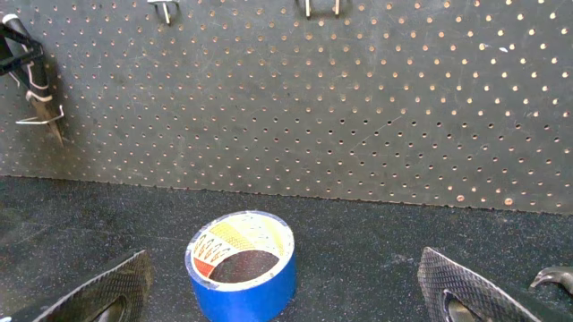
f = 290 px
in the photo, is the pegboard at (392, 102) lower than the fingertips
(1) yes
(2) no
2
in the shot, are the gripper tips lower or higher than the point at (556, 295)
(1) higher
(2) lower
1
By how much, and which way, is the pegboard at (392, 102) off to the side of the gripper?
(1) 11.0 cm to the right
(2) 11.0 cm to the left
1
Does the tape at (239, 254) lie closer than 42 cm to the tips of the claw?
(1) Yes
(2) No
1
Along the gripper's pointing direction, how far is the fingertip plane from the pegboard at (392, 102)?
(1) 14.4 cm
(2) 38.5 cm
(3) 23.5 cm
3
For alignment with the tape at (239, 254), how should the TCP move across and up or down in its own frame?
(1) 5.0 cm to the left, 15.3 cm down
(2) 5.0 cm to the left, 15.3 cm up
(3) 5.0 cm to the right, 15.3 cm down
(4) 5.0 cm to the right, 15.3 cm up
1
